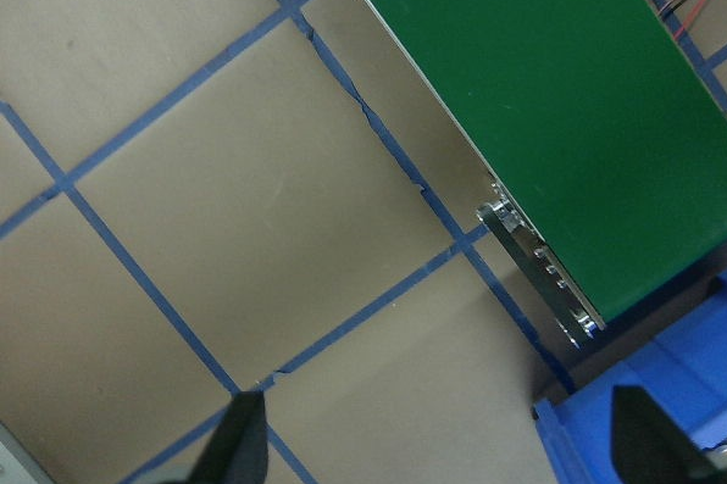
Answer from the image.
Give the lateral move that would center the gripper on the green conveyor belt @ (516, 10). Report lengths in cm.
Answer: right 7.1 centimetres
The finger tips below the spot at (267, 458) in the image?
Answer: no
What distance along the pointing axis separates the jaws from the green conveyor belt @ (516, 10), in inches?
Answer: 9.5 inches
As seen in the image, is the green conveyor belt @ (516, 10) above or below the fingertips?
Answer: above
